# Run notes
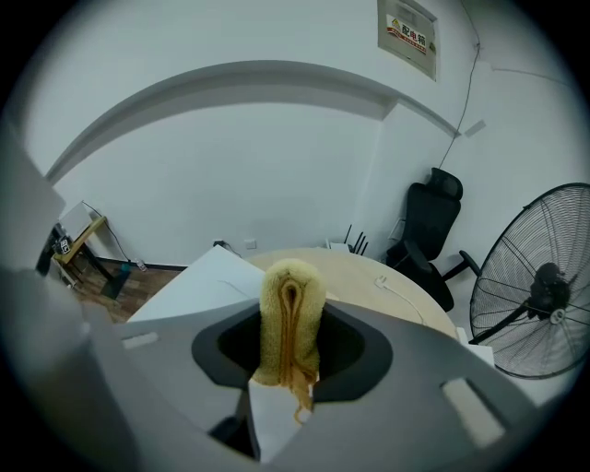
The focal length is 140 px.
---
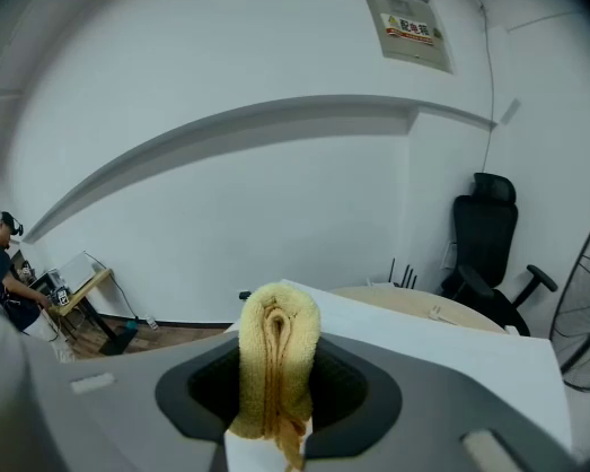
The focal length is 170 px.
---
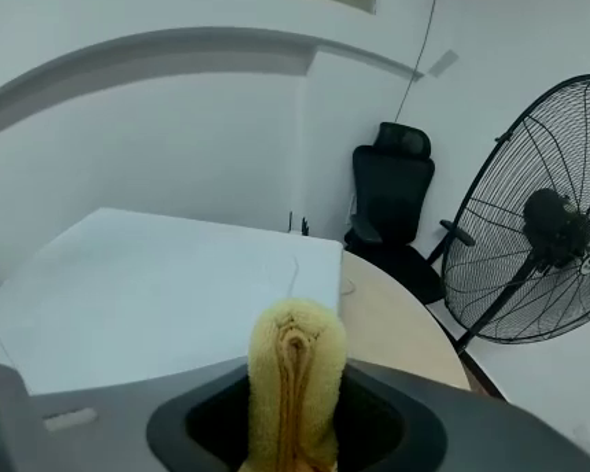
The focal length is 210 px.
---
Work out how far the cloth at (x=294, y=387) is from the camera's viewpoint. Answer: 71 mm
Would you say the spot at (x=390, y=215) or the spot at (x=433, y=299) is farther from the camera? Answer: The spot at (x=390, y=215)
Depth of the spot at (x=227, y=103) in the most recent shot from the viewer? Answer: 883 mm
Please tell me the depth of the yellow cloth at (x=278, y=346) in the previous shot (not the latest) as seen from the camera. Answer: 76 mm
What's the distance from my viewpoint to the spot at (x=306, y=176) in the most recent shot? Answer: 1137 mm
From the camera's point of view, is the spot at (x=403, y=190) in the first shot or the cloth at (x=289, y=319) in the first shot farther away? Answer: The spot at (x=403, y=190) in the first shot
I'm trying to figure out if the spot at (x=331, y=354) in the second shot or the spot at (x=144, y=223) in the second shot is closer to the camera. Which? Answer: The spot at (x=331, y=354) in the second shot
